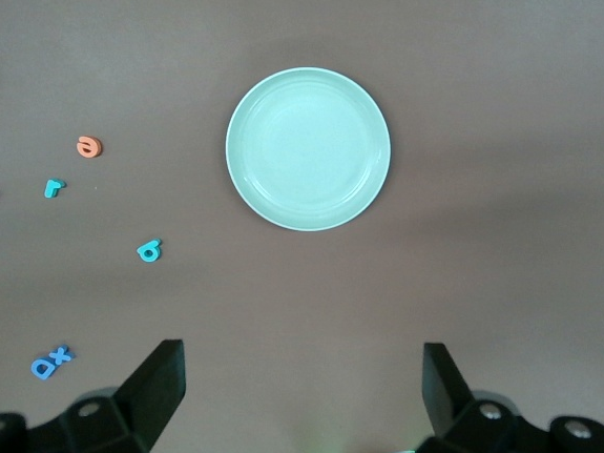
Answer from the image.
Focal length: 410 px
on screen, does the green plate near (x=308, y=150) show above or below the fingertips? Above.
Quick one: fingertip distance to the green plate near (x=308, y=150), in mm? 370 mm.
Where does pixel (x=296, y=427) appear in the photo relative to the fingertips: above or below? Below.
